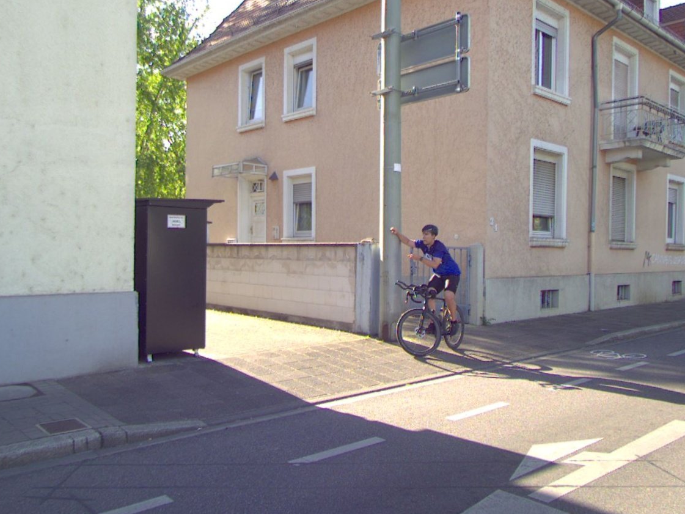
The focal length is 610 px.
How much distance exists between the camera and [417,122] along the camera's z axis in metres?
13.6

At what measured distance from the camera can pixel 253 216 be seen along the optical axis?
1846 cm

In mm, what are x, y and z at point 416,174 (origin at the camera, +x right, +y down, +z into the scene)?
(1616, -1756, 13667)

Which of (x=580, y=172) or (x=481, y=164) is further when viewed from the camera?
(x=580, y=172)

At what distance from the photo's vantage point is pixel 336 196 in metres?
15.4

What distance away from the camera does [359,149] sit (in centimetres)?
1483

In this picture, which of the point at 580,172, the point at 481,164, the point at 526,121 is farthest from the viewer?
the point at 580,172

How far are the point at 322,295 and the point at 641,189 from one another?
11.5m

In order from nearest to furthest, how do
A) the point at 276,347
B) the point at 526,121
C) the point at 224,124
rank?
the point at 276,347 → the point at 526,121 → the point at 224,124

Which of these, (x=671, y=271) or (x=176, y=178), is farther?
(x=176, y=178)

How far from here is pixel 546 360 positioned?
9.05 meters

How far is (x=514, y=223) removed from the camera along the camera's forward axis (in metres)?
13.1

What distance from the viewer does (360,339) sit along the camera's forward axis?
369 inches

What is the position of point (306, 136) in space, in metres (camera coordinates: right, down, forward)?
(-1.00, -3.09, 16.19)

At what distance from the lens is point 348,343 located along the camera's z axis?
9033 mm

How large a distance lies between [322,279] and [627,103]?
38.1ft

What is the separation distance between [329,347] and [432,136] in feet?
20.9

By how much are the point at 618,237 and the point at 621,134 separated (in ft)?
8.63

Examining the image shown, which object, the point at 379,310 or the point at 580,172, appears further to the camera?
the point at 580,172

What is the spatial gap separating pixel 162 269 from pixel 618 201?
14079 millimetres

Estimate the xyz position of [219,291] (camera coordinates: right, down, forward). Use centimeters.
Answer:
(-271, 72, 1312)

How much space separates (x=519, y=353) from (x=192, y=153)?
1418 centimetres

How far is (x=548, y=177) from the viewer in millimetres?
14560
